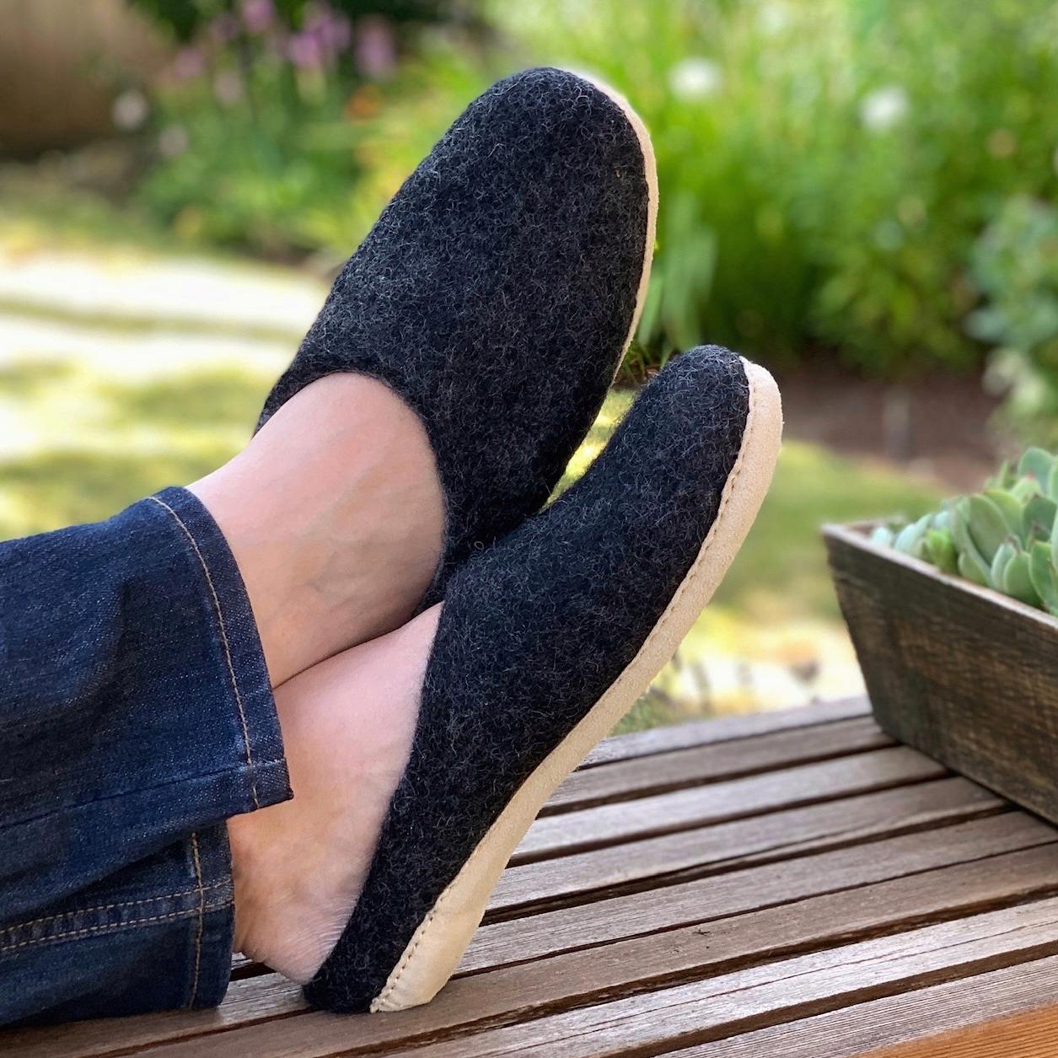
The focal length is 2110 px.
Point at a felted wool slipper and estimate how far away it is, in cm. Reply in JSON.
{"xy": [555, 664], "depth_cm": 66.5}
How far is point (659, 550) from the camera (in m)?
0.663
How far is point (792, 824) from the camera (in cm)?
82.1
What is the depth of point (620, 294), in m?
0.733
